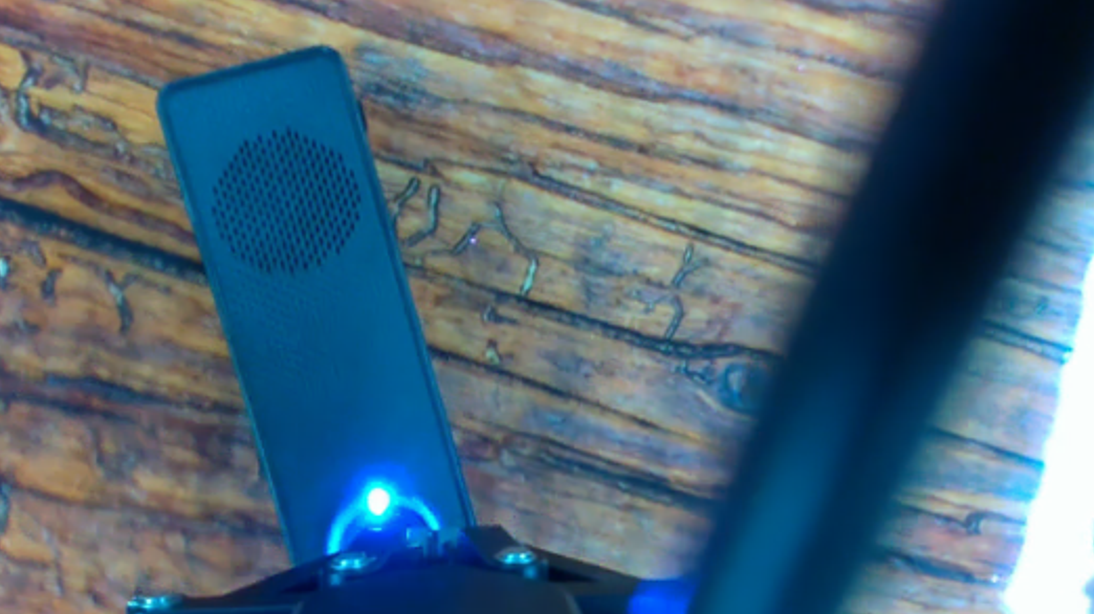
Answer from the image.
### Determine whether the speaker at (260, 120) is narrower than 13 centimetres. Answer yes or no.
Yes.

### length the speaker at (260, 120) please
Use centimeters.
13.5 centimetres.

